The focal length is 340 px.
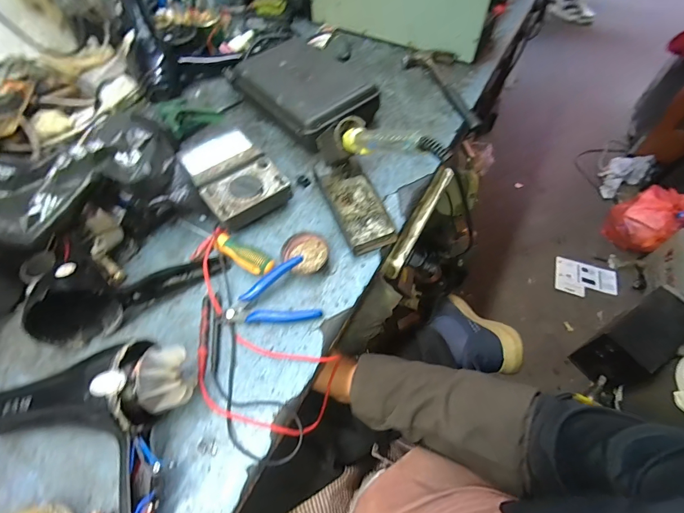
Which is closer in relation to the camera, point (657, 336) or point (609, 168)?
point (657, 336)

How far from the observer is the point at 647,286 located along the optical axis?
1295 millimetres

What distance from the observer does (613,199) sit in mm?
1554

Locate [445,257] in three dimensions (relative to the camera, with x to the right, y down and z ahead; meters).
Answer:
(0.416, 0.006, 1.368)

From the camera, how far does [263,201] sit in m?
0.474

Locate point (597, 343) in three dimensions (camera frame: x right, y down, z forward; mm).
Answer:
(793, 268, 1055)

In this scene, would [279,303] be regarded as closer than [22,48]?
Yes

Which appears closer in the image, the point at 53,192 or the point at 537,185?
the point at 53,192

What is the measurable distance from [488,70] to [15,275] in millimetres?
857

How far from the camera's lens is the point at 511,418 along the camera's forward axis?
36.3cm

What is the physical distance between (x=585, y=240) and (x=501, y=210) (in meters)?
0.371

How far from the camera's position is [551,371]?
116.4 centimetres

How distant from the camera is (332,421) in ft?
1.549

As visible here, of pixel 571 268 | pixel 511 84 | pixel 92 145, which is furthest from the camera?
pixel 511 84

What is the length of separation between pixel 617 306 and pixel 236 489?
4.865ft

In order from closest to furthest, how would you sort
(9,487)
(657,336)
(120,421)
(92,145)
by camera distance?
1. (120,421)
2. (9,487)
3. (92,145)
4. (657,336)

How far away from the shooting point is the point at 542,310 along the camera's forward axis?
1.296 m

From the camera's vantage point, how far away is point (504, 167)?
1712 millimetres

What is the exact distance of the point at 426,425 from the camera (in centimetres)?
40.2

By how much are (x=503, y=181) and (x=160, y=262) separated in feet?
5.304

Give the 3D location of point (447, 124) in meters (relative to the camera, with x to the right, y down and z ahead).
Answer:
(0.187, -0.235, 0.604)

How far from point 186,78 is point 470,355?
775mm

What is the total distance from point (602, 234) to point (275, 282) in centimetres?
162.1
